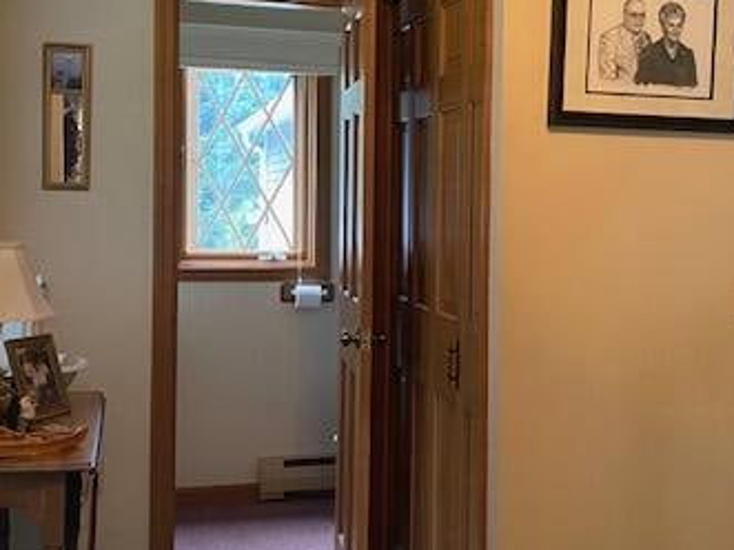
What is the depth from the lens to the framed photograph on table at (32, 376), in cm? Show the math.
Edge pixels: (27, 335), (48, 419)
Actual size across the line of sight ≈ 22.2 cm
Size in the image = sqrt((48 - 27)^2 + (419 - 335)^2) = 87 px
Focal length ≈ 1070 px
Depth = focal length * actual size / size in the image = 1070 * 22.2 / 87 = 273.0 cm
